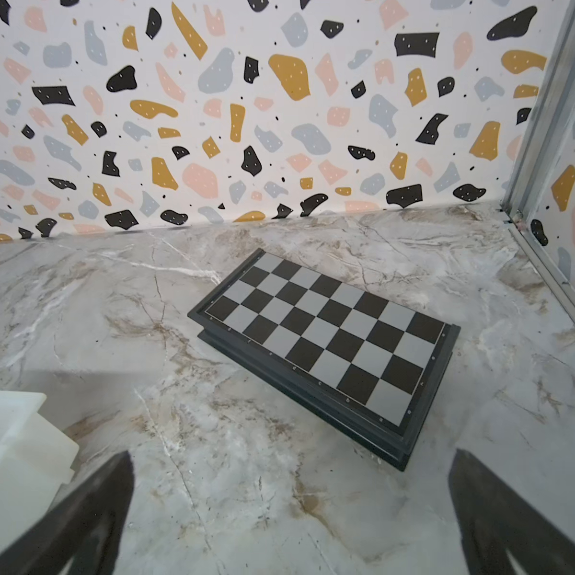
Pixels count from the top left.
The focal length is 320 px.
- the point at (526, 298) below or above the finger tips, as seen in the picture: Above.
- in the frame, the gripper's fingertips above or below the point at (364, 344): Below.
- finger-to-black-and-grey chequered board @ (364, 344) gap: 21.4 centimeters.
